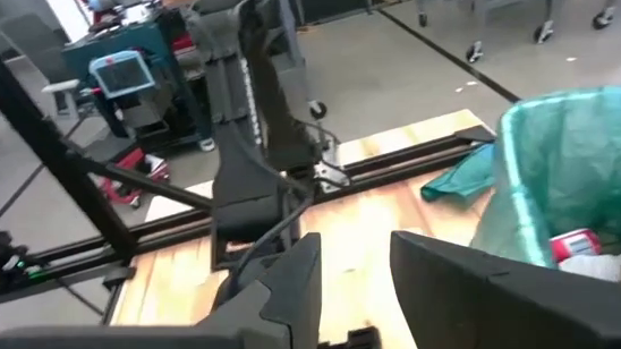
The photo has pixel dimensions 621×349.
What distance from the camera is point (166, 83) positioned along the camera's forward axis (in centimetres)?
251.3

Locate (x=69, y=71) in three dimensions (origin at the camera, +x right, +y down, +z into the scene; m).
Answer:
(-1.643, -0.699, 2.541)

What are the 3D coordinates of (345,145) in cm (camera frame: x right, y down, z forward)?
(8.0, -6.6, 84.9)

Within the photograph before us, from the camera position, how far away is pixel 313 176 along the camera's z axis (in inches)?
27.41

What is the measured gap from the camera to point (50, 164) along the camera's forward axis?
57.5 cm

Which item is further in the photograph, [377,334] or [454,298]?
[377,334]

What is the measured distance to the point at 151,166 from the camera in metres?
2.40

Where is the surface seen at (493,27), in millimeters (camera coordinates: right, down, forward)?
(1642, -1316, 3262)

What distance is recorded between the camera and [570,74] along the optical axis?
237.9 centimetres

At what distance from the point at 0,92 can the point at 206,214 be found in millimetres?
363

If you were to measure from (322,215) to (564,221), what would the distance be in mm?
407

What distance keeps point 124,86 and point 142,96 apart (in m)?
0.19

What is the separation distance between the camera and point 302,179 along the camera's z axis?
2.215 ft

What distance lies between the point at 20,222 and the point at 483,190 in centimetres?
298.4

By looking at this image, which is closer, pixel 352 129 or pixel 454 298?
pixel 454 298

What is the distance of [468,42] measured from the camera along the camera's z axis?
316.2 centimetres

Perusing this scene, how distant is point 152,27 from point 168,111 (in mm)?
684

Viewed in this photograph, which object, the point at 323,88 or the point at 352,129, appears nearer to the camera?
the point at 352,129

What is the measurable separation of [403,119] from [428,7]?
2.42 m

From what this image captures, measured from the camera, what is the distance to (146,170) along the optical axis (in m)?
2.38

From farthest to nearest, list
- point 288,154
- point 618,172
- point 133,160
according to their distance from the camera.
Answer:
point 133,160
point 288,154
point 618,172

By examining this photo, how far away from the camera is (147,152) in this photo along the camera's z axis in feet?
8.47

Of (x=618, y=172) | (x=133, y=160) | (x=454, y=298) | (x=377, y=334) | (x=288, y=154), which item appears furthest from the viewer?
(x=133, y=160)
